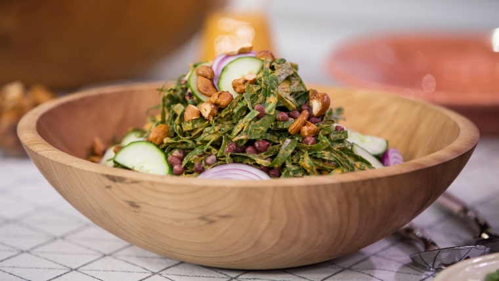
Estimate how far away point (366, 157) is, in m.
1.029
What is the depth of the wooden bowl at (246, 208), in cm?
91.9
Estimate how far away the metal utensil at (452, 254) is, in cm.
98.4
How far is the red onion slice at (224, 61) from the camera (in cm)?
105.1
